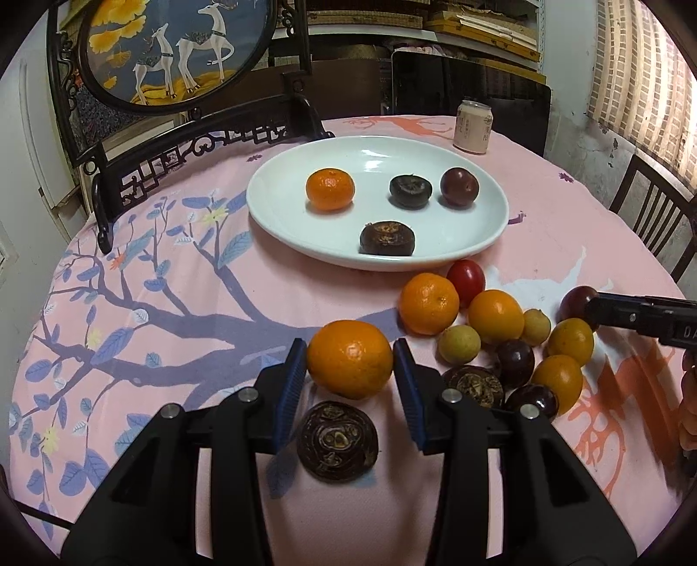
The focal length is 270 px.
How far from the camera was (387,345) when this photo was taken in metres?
0.122

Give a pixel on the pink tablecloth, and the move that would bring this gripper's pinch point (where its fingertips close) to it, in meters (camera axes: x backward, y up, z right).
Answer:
(174, 278), offset (-0.070, 0.032, -0.153)

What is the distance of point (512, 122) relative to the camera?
4.394 ft

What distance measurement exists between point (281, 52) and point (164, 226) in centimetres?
102.7

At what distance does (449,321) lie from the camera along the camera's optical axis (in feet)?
0.493

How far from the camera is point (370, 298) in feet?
0.603

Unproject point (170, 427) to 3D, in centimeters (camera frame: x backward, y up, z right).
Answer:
(-5.7, -4.5, -5.3)

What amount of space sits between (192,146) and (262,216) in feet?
0.821

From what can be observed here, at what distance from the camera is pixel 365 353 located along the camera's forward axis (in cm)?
11.4

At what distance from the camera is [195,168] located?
368mm

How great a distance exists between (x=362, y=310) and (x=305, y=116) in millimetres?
364

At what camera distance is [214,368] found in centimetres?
14.5

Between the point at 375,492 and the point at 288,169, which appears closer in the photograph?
the point at 375,492

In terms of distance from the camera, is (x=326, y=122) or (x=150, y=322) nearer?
(x=150, y=322)

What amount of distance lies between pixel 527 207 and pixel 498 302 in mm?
210

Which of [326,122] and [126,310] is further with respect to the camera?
[326,122]

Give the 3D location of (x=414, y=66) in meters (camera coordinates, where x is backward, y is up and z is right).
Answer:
(-0.818, 0.850, 0.268)

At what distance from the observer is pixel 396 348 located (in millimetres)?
115

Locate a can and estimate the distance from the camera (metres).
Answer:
[473, 127], 0.364 metres

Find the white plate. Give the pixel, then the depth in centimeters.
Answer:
(487, 217), 22.4 centimeters
